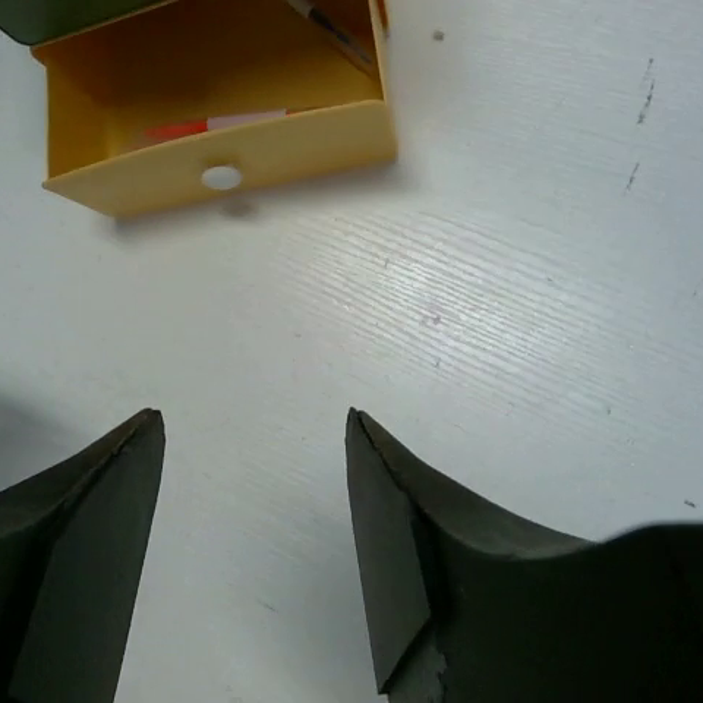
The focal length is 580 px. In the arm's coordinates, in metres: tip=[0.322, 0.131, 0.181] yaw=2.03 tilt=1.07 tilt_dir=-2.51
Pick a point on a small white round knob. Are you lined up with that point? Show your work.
Small white round knob: at (221, 176)
Going straight down, the gripper lands at: (362, 438)
Error right in the picture ≈ -0.065 m
Error up in the picture ≈ 0.136 m
Picture right, in the arm's axes = (cos(yaw), sin(yaw)) = (cos(2.03), sin(2.03)) = (-0.443, 0.896)
Picture up, in the arm's axes = (-sin(yaw), cos(yaw)) = (-0.896, -0.443)
Move = error right × picture right + error up × picture up = -0.065 × (-0.443, 0.896) + 0.136 × (-0.896, -0.443) = (-0.093, -0.118) m
Goal = tip + move = (0.322, 0.131) + (-0.093, -0.118) = (0.229, 0.013) m
Distance to move = √((-0.093)² + (-0.118)²) = 0.150 m
Lined up (within 0.02 m)? 0.150 ≥ 0.02, so no
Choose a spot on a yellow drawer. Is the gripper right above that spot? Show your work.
Yellow drawer: at (179, 62)
Going straight down, the gripper lands at: (362, 438)
Error right in the picture ≈ -0.108 m
Error up in the picture ≈ 0.233 m
Picture right, in the arm's axes = (cos(yaw), sin(yaw)) = (cos(2.03), sin(2.03)) = (-0.443, 0.896)
Picture up, in the arm's axes = (-sin(yaw), cos(yaw)) = (-0.896, -0.443)
Move = error right × picture right + error up × picture up = -0.108 × (-0.443, 0.896) + 0.233 × (-0.896, -0.443) = (-0.161, -0.200) m
Goal = tip + move = (0.322, 0.131) + (-0.161, -0.200) = (0.161, -0.069) m
Distance to move = √((-0.161)² + (-0.200)²) = 0.257 m
Lined up (within 0.02 m)? 0.257 ≥ 0.02, so no
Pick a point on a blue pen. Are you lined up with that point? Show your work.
Blue pen: at (347, 44)
Going straight down, the gripper lands at: (362, 438)
Error right in the picture ≈ -0.001 m
Error up in the picture ≈ 0.218 m
Picture right, in the arm's axes = (cos(yaw), sin(yaw)) = (cos(2.03), sin(2.03)) = (-0.443, 0.896)
Picture up, in the arm's axes = (-sin(yaw), cos(yaw)) = (-0.896, -0.443)
Move = error right × picture right + error up × picture up = -0.001 × (-0.443, 0.896) + 0.218 × (-0.896, -0.443) = (-0.195, -0.097) m
Goal = tip + move = (0.322, 0.131) + (-0.195, -0.097) = (0.127, 0.034) m
Distance to move = √((-0.195)² + (-0.097)²) = 0.218 m
Lined up (within 0.02 m)? 0.218 ≥ 0.02, so no
